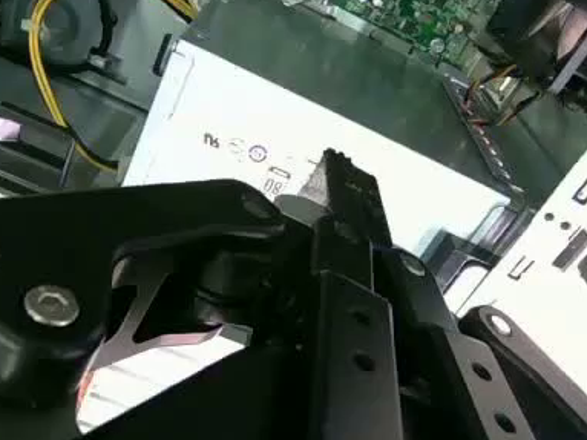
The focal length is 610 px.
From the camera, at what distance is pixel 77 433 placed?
0.246 feet

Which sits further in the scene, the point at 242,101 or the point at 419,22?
the point at 419,22

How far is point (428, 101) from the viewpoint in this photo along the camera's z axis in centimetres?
28.7

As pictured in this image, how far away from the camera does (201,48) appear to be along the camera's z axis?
0.204 meters

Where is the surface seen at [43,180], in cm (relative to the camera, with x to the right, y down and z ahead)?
(-9.5, -1.5, 23.2)

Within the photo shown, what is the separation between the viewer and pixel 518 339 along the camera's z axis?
11.7 cm

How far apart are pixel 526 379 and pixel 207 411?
0.200 feet

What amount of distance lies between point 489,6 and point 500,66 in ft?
0.142

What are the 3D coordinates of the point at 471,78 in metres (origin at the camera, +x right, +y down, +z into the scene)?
(0.094, -0.074, 0.321)

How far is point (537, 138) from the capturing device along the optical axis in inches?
10.62

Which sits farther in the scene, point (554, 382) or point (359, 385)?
point (554, 382)

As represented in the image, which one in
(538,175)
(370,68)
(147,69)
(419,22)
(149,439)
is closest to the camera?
(149,439)

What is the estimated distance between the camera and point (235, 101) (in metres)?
0.212

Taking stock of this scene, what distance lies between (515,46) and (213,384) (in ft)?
0.730

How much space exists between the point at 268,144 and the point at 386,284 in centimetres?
11.0

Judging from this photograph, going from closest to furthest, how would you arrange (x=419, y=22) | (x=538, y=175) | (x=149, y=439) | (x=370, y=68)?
1. (x=149, y=439)
2. (x=538, y=175)
3. (x=370, y=68)
4. (x=419, y=22)

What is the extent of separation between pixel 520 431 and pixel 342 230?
0.179ft

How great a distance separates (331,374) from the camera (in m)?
0.079

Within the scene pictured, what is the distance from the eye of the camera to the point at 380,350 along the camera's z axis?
0.292 feet

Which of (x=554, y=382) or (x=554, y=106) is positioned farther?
(x=554, y=106)

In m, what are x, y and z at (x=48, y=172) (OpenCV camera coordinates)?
(-0.093, -0.018, 0.231)

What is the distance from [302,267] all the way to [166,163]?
123 mm

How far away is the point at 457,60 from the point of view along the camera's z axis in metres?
0.341
